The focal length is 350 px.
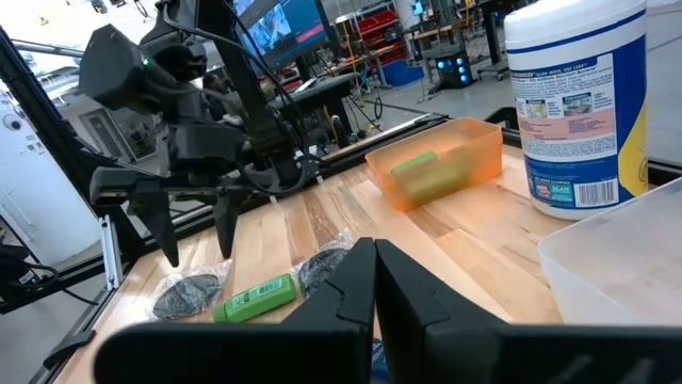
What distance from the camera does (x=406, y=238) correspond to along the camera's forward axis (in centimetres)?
44.3

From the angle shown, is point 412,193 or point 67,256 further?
point 67,256

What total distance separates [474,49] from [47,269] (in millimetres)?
4843

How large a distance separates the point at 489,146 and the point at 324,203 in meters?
0.297

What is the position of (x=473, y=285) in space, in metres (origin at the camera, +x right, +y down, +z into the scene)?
(0.126, 0.087, 0.329)

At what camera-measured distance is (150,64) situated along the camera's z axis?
1.110 feet

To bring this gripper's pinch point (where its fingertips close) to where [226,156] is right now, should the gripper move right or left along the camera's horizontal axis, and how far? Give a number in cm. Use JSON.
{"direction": "left", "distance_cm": 12.8}

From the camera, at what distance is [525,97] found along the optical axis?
333mm

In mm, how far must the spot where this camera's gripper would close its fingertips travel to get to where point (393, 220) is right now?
389

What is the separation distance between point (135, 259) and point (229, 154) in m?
0.516

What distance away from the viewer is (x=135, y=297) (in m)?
0.560

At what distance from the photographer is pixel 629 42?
27.8 cm

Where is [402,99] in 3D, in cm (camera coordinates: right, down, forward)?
(77.0, -118.8, 436.9)

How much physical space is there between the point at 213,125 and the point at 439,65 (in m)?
4.249

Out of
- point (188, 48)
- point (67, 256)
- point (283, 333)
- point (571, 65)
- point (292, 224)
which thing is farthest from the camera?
point (67, 256)

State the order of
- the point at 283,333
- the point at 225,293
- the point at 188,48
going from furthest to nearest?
the point at 225,293
the point at 188,48
the point at 283,333

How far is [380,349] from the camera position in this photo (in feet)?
0.902

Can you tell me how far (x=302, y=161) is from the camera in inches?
30.45

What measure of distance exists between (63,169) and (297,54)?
0.729 meters

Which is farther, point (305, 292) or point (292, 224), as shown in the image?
point (292, 224)

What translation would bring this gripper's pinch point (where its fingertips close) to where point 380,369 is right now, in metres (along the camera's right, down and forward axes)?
(0.019, 0.112, 0.147)

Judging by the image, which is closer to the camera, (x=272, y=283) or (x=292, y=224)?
(x=272, y=283)

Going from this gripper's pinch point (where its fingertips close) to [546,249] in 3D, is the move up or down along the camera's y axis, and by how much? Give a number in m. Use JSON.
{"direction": "down", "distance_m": 0.021}

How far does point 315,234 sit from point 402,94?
432.4 cm

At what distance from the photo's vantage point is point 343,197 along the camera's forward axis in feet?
2.061

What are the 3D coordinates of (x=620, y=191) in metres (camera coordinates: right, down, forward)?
(0.267, -0.002, 0.327)

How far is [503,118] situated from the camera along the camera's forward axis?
639 mm
